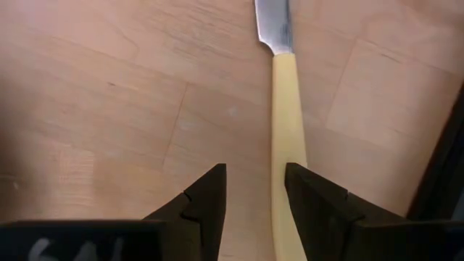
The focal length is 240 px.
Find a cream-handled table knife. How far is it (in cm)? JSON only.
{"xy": [287, 109], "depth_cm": 12.3}
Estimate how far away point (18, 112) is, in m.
0.117
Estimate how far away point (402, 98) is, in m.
0.138
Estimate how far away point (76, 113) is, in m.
0.121
